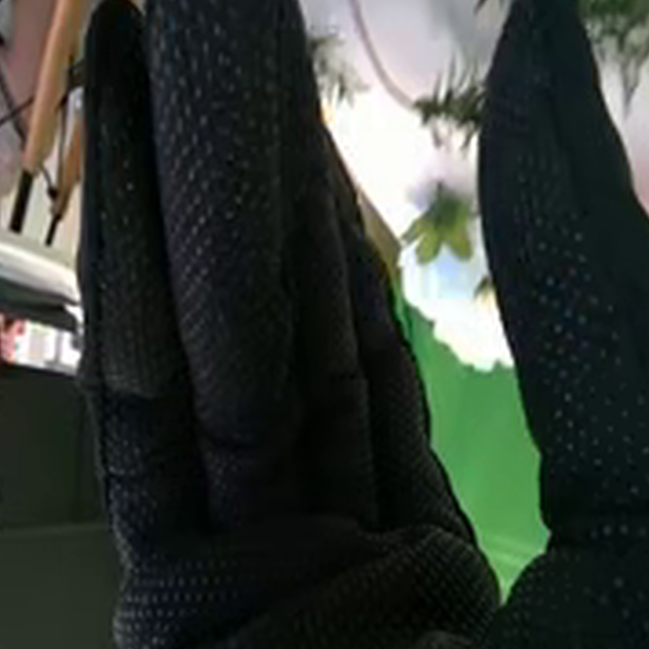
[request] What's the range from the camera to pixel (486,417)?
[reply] 1271 mm
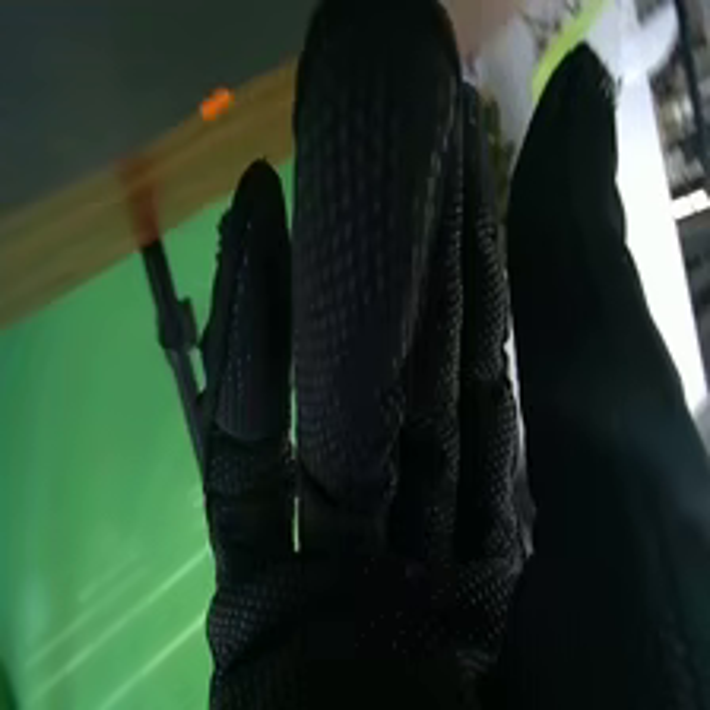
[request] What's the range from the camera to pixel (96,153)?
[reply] 224 mm
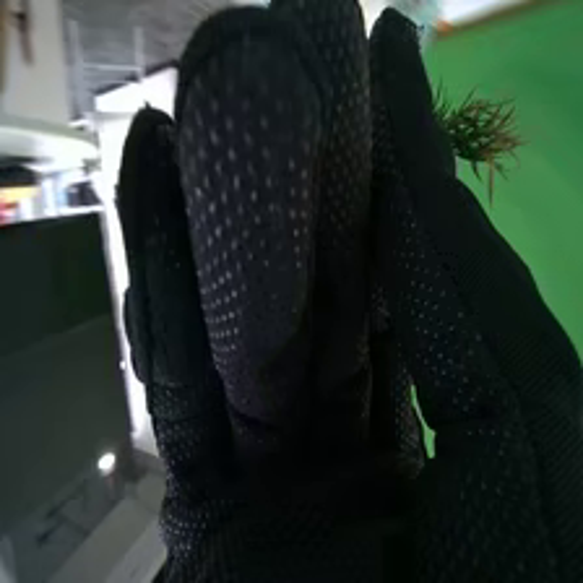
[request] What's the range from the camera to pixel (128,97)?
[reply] 2660 mm
